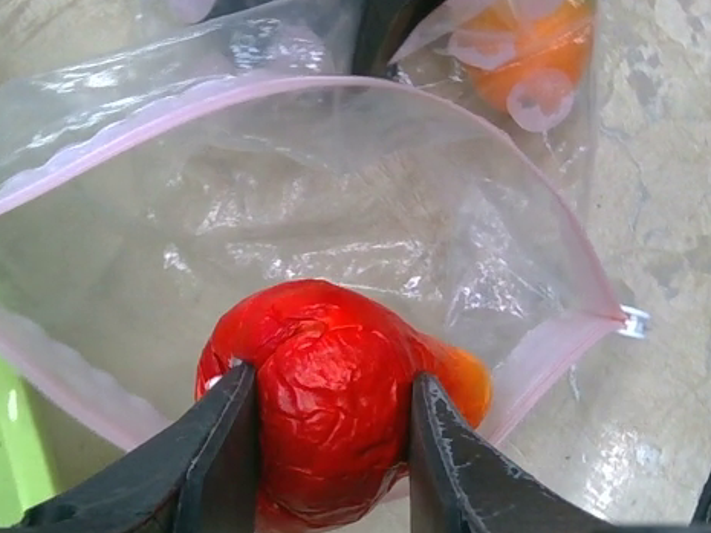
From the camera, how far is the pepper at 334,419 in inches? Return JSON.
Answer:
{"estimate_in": 5.1}
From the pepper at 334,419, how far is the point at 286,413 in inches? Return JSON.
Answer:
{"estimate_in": 0.4}
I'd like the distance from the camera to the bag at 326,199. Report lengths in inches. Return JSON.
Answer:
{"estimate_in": 11.3}
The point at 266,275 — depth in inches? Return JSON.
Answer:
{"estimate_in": 10.8}
